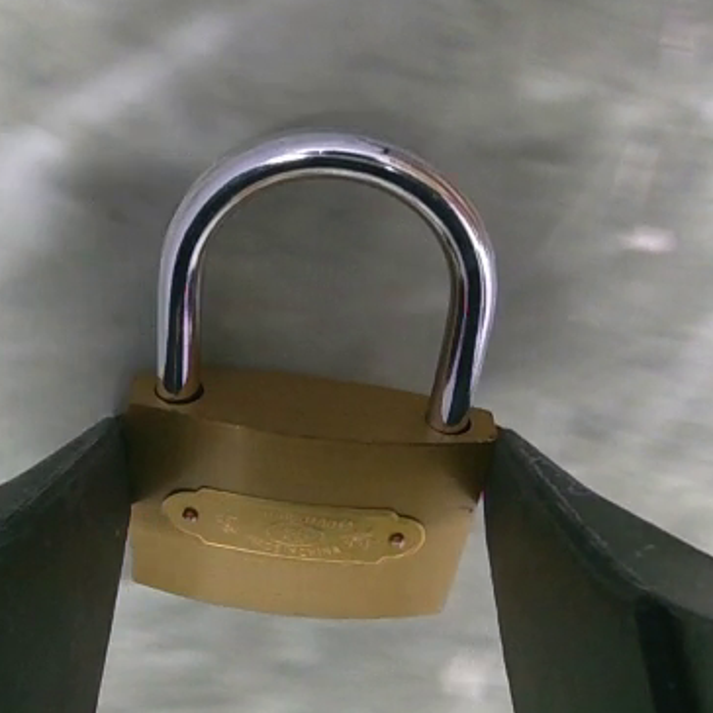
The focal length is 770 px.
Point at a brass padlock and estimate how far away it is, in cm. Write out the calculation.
Position in the image: (302, 496)
Edge pixels: (159, 344), (470, 406)
Size in pixels = sqrt((470 - 159)**2 + (406 - 344)**2) = 317 px
Physical size ~ 5.6 cm
Distance = focal length * physical size / size in pixels = 770 * 5.6 / 317 = 13.6 cm
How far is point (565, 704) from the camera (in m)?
0.092
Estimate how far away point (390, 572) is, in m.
0.153
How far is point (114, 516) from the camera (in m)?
0.128
